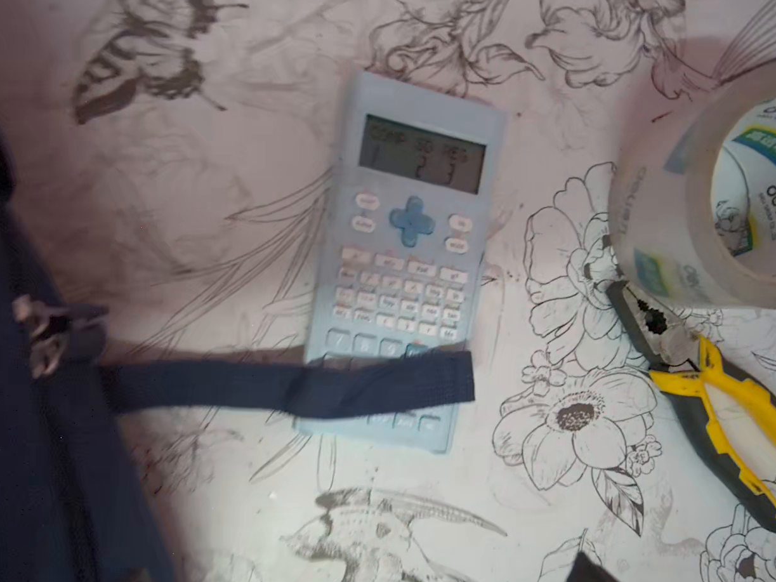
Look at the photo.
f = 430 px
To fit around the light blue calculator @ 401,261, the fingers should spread 79 mm.
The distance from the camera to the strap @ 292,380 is 206 mm.
